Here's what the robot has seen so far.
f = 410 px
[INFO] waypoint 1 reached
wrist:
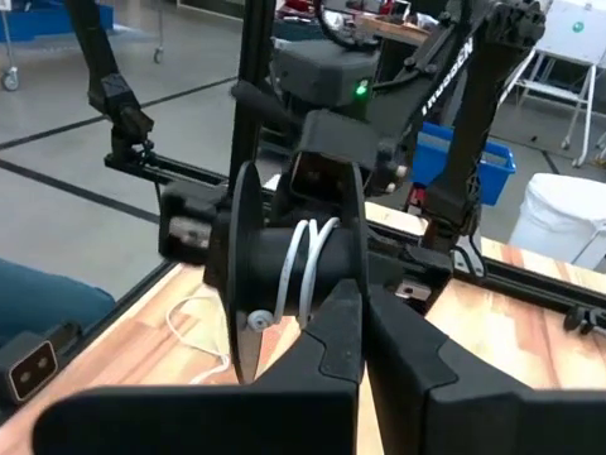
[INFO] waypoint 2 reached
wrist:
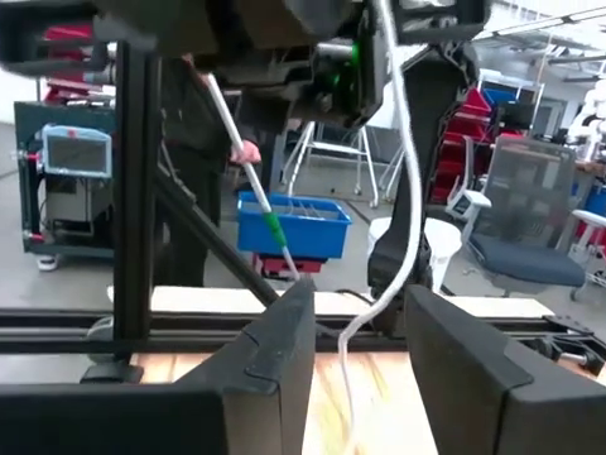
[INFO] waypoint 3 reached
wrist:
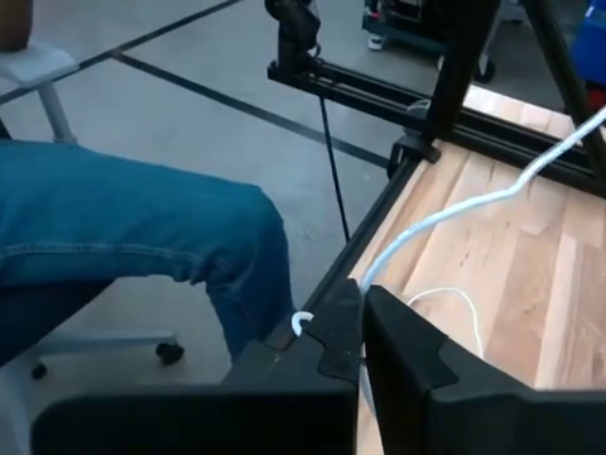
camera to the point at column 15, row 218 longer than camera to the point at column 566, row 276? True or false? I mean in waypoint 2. true
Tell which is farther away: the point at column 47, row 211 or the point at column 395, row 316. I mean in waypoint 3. the point at column 47, row 211
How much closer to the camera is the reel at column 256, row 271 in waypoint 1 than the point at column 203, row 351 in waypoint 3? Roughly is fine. 3 ft
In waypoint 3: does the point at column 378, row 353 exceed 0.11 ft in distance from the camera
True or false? true
